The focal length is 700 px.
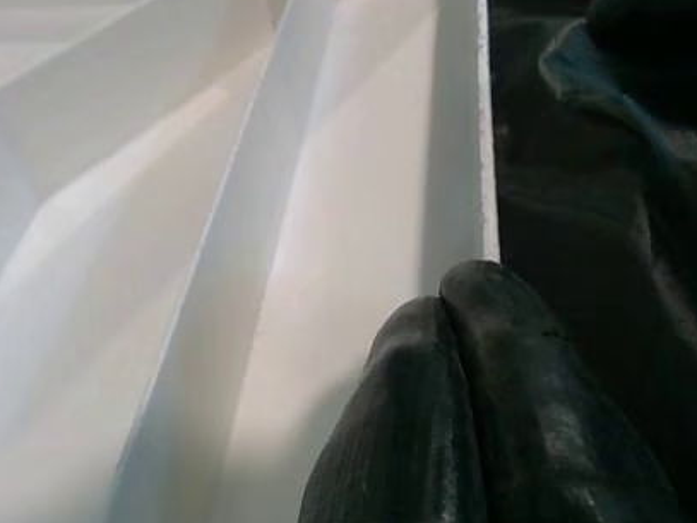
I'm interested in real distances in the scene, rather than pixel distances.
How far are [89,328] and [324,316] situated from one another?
51mm

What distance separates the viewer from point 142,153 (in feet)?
0.631

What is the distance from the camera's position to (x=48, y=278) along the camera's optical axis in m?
0.162

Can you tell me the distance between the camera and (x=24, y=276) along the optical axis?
16.3 cm

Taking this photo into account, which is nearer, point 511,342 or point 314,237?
point 511,342

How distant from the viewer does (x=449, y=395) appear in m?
0.067

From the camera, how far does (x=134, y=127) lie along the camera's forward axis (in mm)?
195

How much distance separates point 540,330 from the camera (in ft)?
0.236

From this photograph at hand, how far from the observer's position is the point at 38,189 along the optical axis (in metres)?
0.178

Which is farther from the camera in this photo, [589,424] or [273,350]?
[273,350]

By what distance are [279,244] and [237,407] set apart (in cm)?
4.3

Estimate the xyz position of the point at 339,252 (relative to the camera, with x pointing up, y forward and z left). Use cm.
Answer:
(0.2, 15.4, 0.2)

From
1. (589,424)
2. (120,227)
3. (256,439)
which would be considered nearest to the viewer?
(589,424)

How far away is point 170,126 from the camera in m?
0.200

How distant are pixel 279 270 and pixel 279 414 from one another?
1.46 inches

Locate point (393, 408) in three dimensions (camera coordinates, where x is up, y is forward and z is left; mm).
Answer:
(-14, 65, -4)

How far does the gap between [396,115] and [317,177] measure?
0.030m

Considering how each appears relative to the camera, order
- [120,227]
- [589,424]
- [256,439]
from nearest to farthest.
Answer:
[589,424], [256,439], [120,227]

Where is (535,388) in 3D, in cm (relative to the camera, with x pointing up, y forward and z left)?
(-1.2, 6.5, -1.8)

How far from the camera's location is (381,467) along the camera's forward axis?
61mm

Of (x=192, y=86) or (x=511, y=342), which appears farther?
(x=192, y=86)
